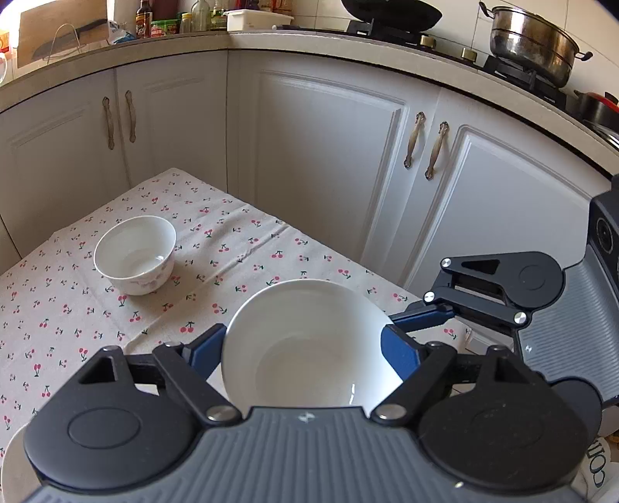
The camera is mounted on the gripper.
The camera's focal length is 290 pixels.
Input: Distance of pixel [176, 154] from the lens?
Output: 766 millimeters
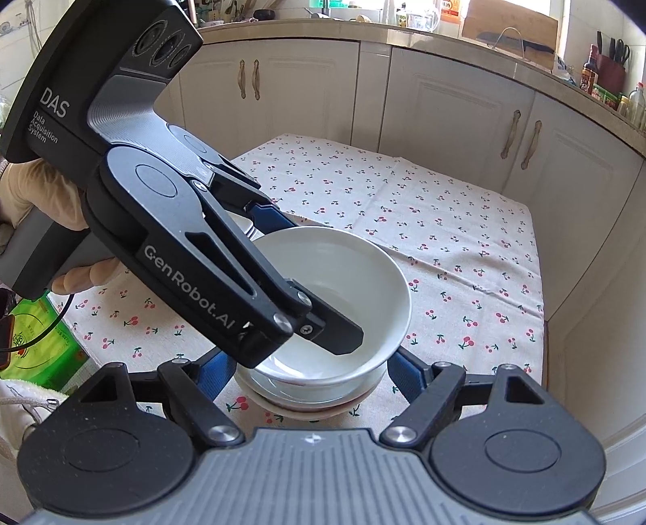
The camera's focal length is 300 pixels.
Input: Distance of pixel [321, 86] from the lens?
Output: 741 millimeters
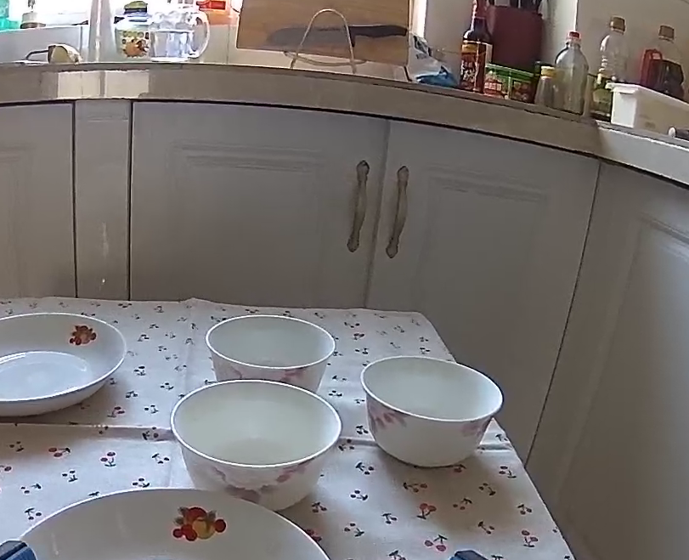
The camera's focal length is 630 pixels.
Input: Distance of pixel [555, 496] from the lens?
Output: 1066 millimeters
